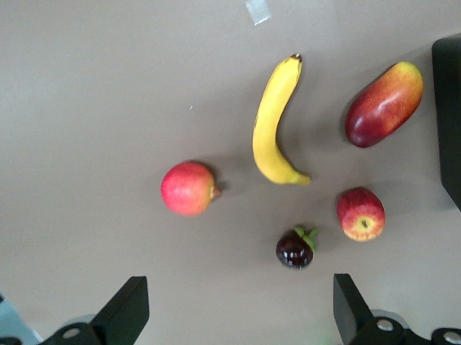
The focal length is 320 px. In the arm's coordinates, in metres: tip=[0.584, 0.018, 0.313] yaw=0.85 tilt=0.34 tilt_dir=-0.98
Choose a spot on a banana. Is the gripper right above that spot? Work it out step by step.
Banana: at (273, 124)
Spot straight below the gripper: (273, 123)
Gap right in the image ≈ 0.000 m
Gap up in the image ≈ -0.001 m
Image right, in the arm's axes = (cos(yaw), sin(yaw)) = (cos(0.85), sin(0.85)) = (0.660, 0.751)
Image up, in the arm's axes = (-sin(yaw), cos(yaw)) = (-0.751, 0.660)
Move = gap right × image right + gap up × image up = 0.000 × (0.660, 0.751) + (-0.001) × (-0.751, 0.660) = (0.001, -0.001) m
Target = tip + move = (0.584, 0.018) + (0.001, -0.001) = (0.585, 0.017) m
Distance to move = √(0.001² + (-0.001)²) = 0.001 m
Lined up (within 0.02 m)? 0.001 < 0.02, so yes
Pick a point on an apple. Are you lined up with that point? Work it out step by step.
Apple: at (360, 213)
Spot straight below the gripper: (273, 123)
Gap right in the image ≈ 0.122 m
Gap up in the image ≈ -0.123 m
Image right, in the arm's axes = (cos(yaw), sin(yaw)) = (cos(0.85), sin(0.85)) = (0.660, 0.751)
Image up, in the arm's axes = (-sin(yaw), cos(yaw)) = (-0.751, 0.660)
Move = gap right × image right + gap up × image up = 0.122 × (0.660, 0.751) + (-0.123) × (-0.751, 0.660) = (0.173, 0.010) m
Target = tip + move = (0.584, 0.018) + (0.173, 0.010) = (0.757, 0.028) m
Distance to move = √(0.173² + 0.010²) = 0.173 m
Lined up (within 0.02 m)? 0.173 ≥ 0.02, so no
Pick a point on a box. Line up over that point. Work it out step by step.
Box: at (451, 127)
Spot straight below the gripper: (273, 123)
Gap right in the image ≈ 0.222 m
Gap up in the image ≈ 0.002 m
Image right, in the arm's axes = (cos(yaw), sin(yaw)) = (cos(0.85), sin(0.85)) = (0.660, 0.751)
Image up, in the arm's axes = (-sin(yaw), cos(yaw)) = (-0.751, 0.660)
Move = gap right × image right + gap up × image up = 0.222 × (0.660, 0.751) + 0.002 × (-0.751, 0.660) = (0.145, 0.168) m
Target = tip + move = (0.584, 0.018) + (0.145, 0.168) = (0.729, 0.186) m
Distance to move = √(0.145² + 0.168²) = 0.222 m
Already lined up (within 0.02 m)? 0.222 ≥ 0.02, so no
